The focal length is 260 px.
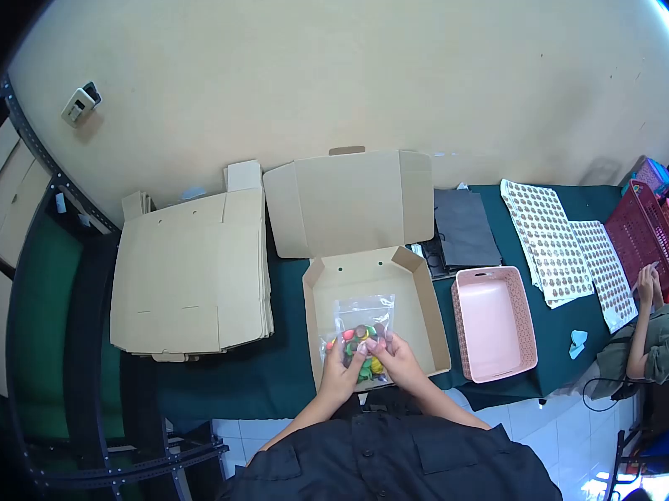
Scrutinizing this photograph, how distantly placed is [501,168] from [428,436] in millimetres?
931

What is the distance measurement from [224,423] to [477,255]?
1.491 metres

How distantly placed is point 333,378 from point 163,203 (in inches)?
30.17

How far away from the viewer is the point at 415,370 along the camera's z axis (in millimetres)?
360

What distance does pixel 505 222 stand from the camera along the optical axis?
771mm

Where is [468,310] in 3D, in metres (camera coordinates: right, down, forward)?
(0.380, 0.172, 0.647)

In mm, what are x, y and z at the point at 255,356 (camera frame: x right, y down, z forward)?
(-216, 281, 621)

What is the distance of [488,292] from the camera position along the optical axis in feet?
2.214

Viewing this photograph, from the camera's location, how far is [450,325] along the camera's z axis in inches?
26.24

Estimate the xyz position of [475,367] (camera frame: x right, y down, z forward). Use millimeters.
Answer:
(398, 339, 598)

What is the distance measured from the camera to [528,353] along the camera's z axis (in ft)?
1.778

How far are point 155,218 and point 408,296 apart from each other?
2.549 feet

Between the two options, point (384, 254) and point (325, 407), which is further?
point (384, 254)

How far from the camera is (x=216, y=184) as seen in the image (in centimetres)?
71.6

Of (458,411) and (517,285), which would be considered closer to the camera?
(458,411)

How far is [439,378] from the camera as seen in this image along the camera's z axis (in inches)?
22.96

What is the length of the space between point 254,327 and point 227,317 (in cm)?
6.2

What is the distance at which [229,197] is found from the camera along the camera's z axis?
61.4 centimetres

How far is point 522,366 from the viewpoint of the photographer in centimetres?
53.5

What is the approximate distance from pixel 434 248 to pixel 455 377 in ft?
1.272
